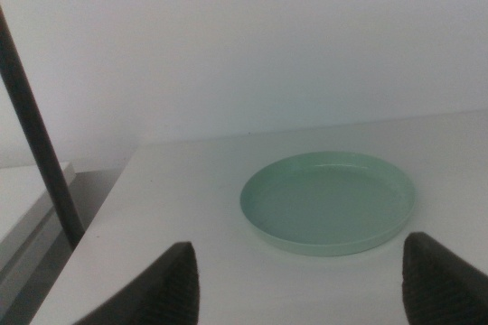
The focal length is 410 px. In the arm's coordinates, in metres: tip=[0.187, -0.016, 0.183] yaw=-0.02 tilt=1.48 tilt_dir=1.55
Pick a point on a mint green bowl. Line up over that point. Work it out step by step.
Mint green bowl: pixel (328, 199)
Going straight down, the gripper lands: below the picture
Offset right in the picture ≈ 0.036 m
Offset up in the picture ≈ 0.306 m
Picture right, in the arm's axes = (cos(yaw), sin(yaw)) = (cos(-0.02), sin(-0.02)) = (1.000, -0.020)
Picture up, in the arm's axes = (-sin(yaw), cos(yaw)) = (0.020, 1.000)
Move = offset right * picture right + offset up * picture up = 0.036 * (1.000, -0.020) + 0.306 * (0.020, 1.000) = (0.042, 0.305) m
Target = tip + move = (0.187, -0.016) + (0.042, 0.305) = (0.229, 0.289) m
Length of the move = sqrt(0.042^2 + 0.305^2) = 0.308 m
Lined up before the move (within 0.02 m)? 0.308 >= 0.02, so no
